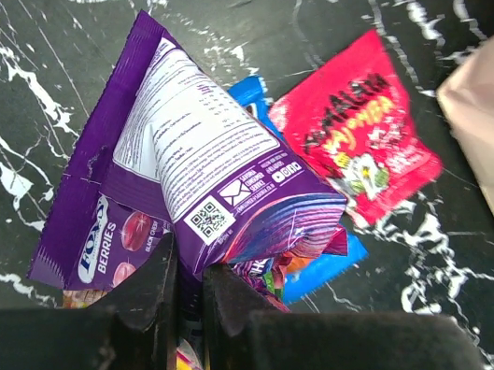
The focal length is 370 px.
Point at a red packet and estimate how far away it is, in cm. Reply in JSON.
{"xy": [361, 132], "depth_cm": 23.0}
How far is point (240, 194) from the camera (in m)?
0.118
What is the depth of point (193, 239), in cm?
11.3
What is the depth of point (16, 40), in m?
0.203
